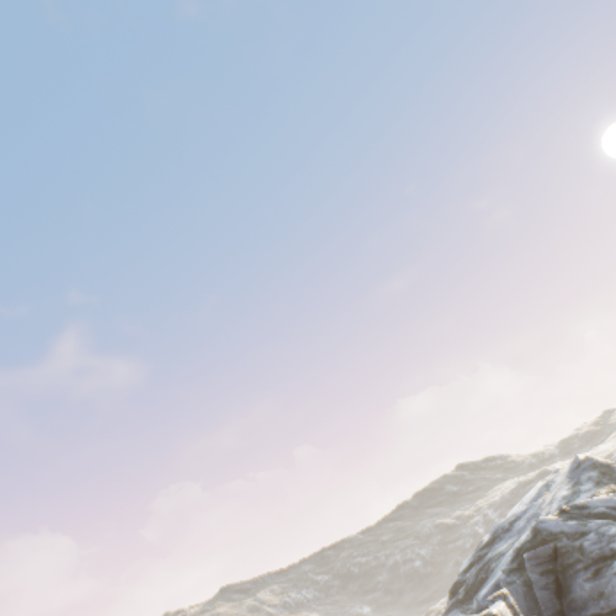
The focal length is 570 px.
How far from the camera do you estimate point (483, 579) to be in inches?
1120

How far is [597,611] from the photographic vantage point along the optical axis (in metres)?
18.5

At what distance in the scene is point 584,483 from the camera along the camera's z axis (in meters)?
26.7

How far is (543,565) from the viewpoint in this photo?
20593 millimetres

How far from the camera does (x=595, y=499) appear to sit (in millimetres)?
21593

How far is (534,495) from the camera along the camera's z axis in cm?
2965

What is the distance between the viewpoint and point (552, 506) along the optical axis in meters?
26.2

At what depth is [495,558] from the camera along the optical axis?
2790 centimetres
